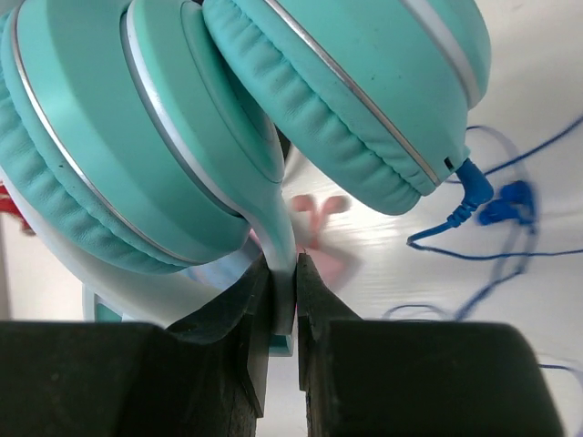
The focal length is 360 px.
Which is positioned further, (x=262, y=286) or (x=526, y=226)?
(x=526, y=226)

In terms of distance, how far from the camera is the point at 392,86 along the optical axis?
8.1 centimetres

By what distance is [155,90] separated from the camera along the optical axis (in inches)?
3.16

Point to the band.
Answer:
(284,273)

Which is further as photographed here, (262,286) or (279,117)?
(262,286)

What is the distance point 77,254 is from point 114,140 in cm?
4.8

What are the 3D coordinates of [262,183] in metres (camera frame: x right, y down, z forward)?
(-0.011, -0.009, 0.103)

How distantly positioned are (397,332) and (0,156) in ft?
0.30

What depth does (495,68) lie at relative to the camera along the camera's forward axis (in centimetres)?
25.1

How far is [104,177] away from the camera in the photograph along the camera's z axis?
0.260ft

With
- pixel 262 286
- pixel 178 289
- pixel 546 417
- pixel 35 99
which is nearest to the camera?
pixel 546 417

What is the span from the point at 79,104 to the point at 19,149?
0.02m

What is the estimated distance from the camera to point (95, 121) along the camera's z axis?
7.7 centimetres

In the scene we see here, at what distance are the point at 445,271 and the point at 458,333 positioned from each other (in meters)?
0.26

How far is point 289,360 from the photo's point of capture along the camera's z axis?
1.128 ft

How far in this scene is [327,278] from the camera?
29.0cm

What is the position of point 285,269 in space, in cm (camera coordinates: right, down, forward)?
(-0.5, 1.8, 12.1)

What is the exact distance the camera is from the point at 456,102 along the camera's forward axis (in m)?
0.09
